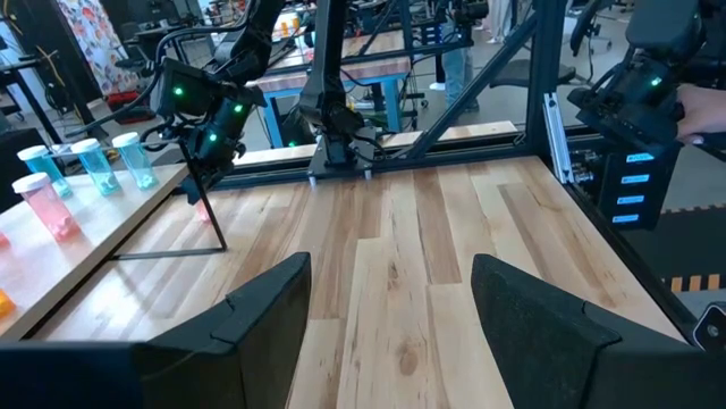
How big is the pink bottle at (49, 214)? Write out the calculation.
Actual span ≈ 6.7 cm
Endpoints: (27, 177), (65, 240)
Span in the image = √((65 − 27)² + (240 − 177)²) = 74 px
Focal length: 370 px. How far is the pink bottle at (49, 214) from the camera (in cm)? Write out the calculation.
Distance = focal length × actual span / span in the image = 370 × 6.7 / 74 = 33.5 cm
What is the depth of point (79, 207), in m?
0.41
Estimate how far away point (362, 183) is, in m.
0.67
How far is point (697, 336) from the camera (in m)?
0.31
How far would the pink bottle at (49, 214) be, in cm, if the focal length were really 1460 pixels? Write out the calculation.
Distance = focal length × actual span / span in the image = 1460 × 6.7 / 74 = 132.2 cm
